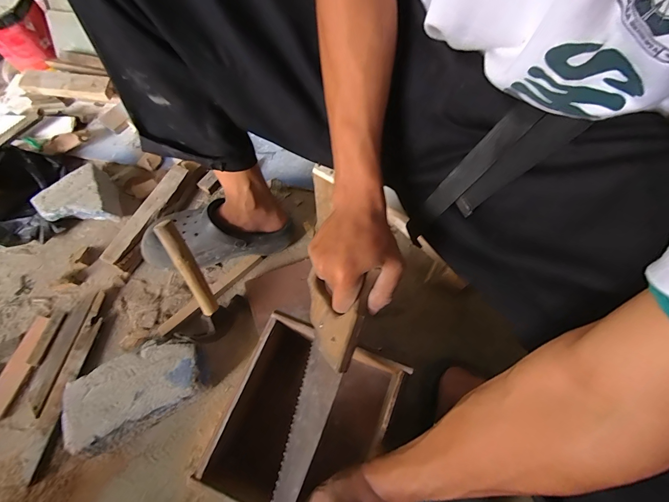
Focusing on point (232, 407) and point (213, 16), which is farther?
point (232, 407)

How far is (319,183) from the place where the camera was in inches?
21.01

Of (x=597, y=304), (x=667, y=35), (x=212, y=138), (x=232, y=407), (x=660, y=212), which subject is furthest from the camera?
(x=212, y=138)

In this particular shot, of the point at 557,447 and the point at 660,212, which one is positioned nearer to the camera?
the point at 557,447

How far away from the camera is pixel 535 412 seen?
8.41 inches

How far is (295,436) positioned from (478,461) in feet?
0.657

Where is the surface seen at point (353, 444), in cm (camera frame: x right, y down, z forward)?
(2.7, 28.0, 48.4)

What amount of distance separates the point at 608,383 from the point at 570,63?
0.186 m

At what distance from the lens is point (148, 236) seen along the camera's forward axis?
1.929 ft

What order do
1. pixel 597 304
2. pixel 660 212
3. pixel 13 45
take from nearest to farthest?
pixel 660 212 < pixel 597 304 < pixel 13 45

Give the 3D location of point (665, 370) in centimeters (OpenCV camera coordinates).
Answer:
(15.7, 5.7, 15.9)

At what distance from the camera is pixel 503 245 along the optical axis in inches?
12.71

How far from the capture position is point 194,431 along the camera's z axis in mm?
553

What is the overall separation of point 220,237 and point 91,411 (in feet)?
1.056

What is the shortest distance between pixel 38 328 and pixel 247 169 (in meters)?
0.483

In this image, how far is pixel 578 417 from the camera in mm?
190

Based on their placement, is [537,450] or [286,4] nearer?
[537,450]

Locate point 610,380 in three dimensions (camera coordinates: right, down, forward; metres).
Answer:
(0.146, 0.068, 0.176)

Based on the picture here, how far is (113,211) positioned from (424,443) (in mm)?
695

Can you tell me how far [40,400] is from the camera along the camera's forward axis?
551mm

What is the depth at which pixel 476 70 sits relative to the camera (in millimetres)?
290

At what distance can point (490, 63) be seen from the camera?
0.276m

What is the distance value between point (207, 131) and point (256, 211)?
162mm
